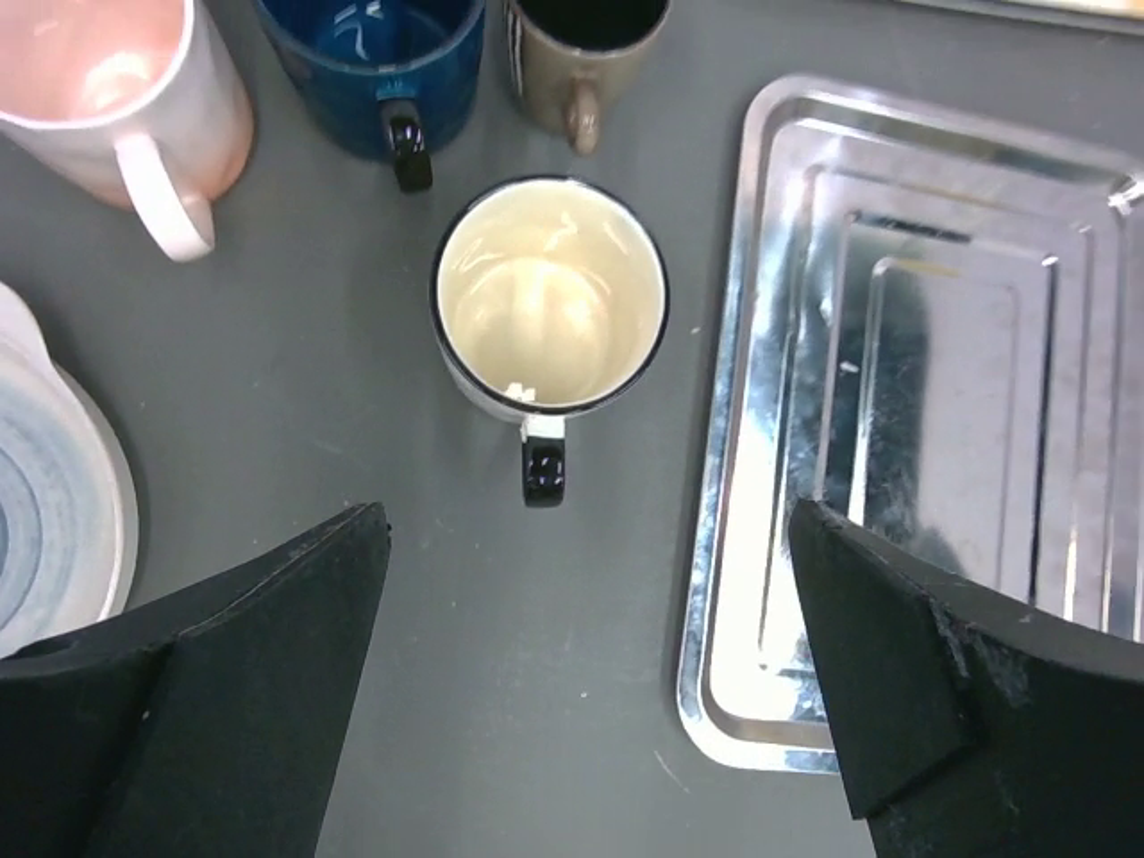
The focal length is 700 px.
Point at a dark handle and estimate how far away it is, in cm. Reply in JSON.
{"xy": [399, 115], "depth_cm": 26.2}
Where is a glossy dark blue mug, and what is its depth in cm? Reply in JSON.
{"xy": [383, 72], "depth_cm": 25.6}
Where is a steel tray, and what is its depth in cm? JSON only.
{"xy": [932, 365], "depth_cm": 37.3}
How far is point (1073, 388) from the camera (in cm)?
38.6
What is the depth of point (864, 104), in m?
0.37
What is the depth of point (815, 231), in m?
0.37
